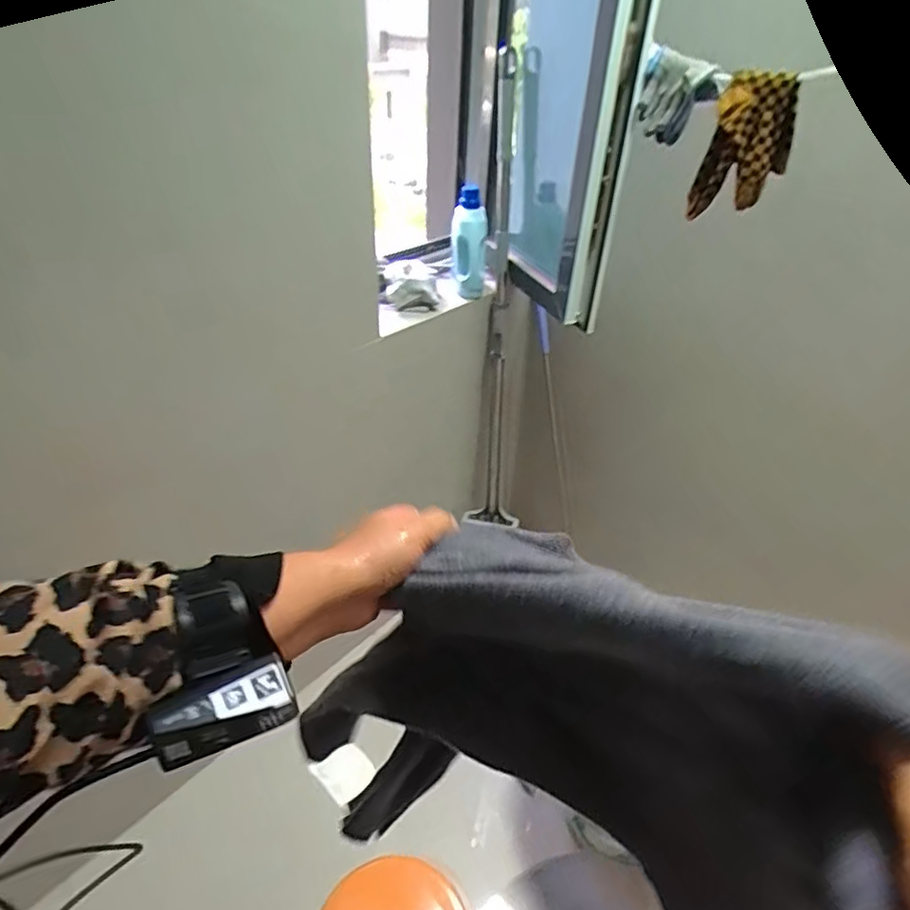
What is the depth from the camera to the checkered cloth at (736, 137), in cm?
79.6
